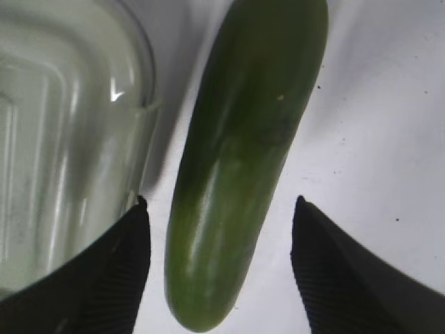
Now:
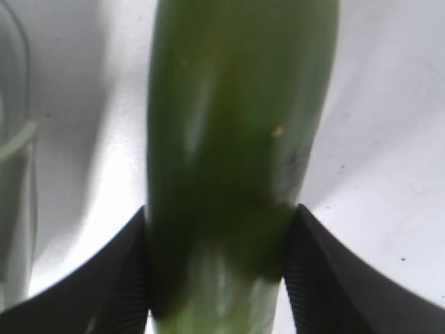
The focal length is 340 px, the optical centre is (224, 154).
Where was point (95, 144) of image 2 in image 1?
[171, 121]
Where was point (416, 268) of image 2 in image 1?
[412, 228]
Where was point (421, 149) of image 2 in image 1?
[406, 126]
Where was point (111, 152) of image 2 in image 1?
[181, 127]
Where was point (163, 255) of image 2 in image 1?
moved
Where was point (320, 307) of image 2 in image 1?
on the gripper
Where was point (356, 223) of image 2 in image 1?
[360, 186]
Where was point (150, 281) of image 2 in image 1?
on the gripper
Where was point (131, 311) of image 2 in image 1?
on the gripper
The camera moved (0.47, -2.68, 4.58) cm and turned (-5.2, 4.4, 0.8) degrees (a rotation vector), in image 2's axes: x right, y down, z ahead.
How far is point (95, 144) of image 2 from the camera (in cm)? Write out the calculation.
In image 1: (171, 121)
Lens distortion: small
Without the rotation = (171, 121) rotated by (5.2, -4.4, -0.8) degrees = (142, 90)
Disparity in y = 90 - 144 = -54 px
Pixels from centre = 90 - 154 = -64 px
Depth = (focal length * move down - pixels from centre * move ahead) / disparity = (340 * (-2.68) - (-64) * 4.58) / (-54) = (-911.2 - (-293.12)) / (-54) = -618.08 / (-54) = 11.4 cm
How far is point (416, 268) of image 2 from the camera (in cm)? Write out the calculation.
In image 1: (412, 228)
Lens distortion: small
Without the rotation = (412, 228) rotated by (5.2, -4.4, -0.8) degrees = (378, 192)
Disparity in y = 192 - 268 = -76 px
Pixels from centre = 192 - 154 = 38 px
Depth = (focal length * move down - pixels from centre * move ahead) / disparity = (340 * (-2.68) - 38 * 4.58) / (-76) = (-911.2 - 174.04) / (-76) = -1085.24 / (-76) = 14.3 cm
